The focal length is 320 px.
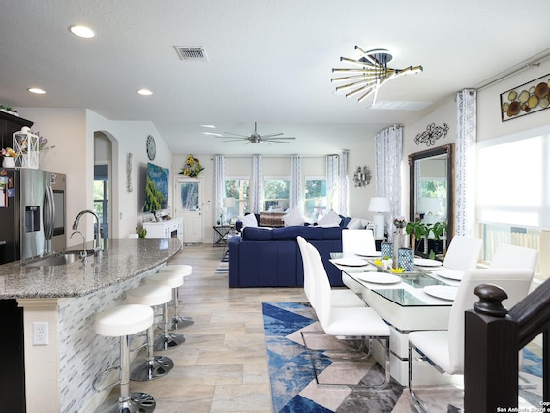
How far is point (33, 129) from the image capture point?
4311mm

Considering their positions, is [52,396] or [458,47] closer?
[52,396]

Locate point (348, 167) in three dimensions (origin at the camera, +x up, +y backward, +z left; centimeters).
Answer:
(109, -890, -203)

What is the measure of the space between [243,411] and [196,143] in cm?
750

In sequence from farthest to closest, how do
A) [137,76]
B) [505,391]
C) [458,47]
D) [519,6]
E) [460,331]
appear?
1. [137,76]
2. [458,47]
3. [519,6]
4. [460,331]
5. [505,391]

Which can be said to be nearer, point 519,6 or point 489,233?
point 519,6

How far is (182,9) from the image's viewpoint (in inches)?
81.4

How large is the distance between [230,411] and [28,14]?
2.92 meters

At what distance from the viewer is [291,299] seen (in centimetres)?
425

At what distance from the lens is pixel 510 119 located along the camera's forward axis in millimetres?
3276

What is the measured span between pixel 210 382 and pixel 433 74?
3.45 meters

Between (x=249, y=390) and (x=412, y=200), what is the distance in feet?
13.2

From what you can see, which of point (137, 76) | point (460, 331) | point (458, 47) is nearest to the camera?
point (460, 331)

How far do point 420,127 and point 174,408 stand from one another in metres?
4.85

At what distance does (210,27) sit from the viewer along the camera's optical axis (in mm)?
2293

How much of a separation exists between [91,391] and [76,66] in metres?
2.71

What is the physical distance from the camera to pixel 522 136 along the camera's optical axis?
10.2 feet

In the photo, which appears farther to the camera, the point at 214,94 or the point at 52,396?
the point at 214,94

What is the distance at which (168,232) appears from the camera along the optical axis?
7007 millimetres

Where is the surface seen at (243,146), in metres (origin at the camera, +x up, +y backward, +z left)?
(1.62, -8.69, 0.86)

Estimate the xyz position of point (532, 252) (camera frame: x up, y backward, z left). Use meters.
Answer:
(-0.32, -2.23, -1.78)

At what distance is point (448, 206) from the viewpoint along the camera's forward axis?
14.0 feet

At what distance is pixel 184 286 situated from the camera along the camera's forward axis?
15.6 ft
